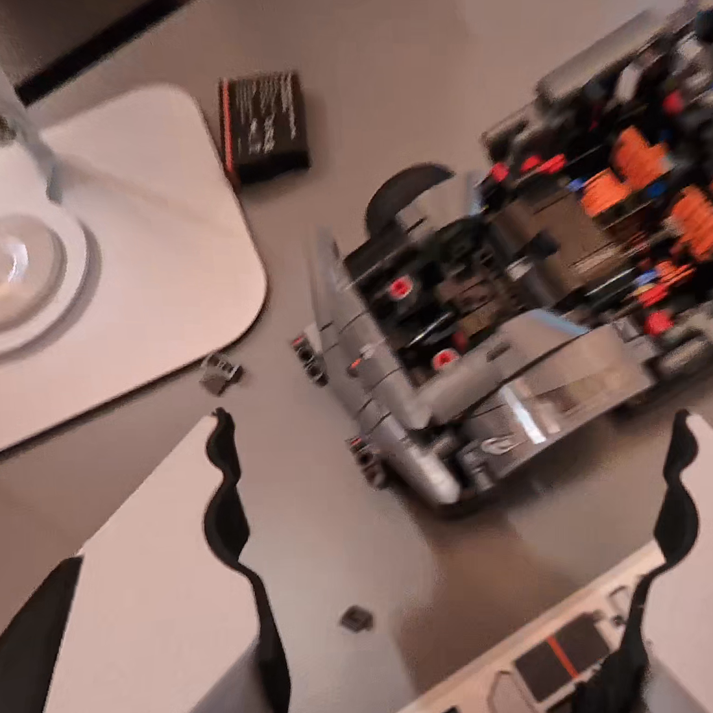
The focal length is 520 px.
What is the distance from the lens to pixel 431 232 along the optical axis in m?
0.183

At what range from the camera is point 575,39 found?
0.278m

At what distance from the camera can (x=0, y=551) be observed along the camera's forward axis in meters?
0.235

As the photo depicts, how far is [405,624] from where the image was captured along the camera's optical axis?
0.572ft

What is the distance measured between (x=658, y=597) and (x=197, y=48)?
14.33 inches

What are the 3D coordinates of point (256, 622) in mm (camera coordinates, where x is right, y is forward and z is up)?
(-13, 70, -37)

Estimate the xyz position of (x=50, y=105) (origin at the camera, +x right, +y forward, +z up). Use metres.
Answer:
(-0.158, 0.355, 0.129)

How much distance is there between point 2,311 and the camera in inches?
10.87

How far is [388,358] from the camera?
176 mm

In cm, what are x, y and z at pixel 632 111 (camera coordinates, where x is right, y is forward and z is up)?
(10.5, 19.8, 8.9)

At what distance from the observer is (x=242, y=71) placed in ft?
1.078

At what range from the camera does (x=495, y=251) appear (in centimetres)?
18.7

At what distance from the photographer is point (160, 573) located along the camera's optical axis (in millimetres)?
82
